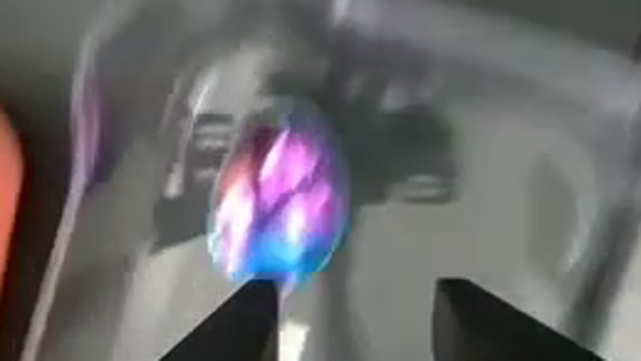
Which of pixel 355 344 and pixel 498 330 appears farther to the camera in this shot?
pixel 355 344

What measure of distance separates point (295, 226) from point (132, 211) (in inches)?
2.36

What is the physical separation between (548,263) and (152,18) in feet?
0.529

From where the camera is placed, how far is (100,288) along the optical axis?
0.924 feet

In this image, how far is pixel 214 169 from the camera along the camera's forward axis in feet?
0.907

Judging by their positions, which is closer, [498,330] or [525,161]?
[498,330]

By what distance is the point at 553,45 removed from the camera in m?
0.276

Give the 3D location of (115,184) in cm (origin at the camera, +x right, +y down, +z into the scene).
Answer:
(-7.2, 0.1, 27.7)

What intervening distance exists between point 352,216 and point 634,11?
0.118 metres

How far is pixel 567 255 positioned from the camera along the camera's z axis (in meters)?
0.285

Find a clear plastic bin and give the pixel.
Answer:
(520, 142)

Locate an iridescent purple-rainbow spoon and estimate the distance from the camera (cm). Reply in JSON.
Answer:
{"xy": [273, 203], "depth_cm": 26.1}

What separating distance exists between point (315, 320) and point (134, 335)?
6.5 centimetres

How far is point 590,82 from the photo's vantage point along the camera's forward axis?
278 mm

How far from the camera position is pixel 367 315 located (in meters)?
0.286

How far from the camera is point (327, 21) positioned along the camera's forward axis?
0.272 metres

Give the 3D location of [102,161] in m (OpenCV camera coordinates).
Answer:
(-0.076, -0.007, 0.276)

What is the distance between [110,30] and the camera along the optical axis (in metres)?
0.270
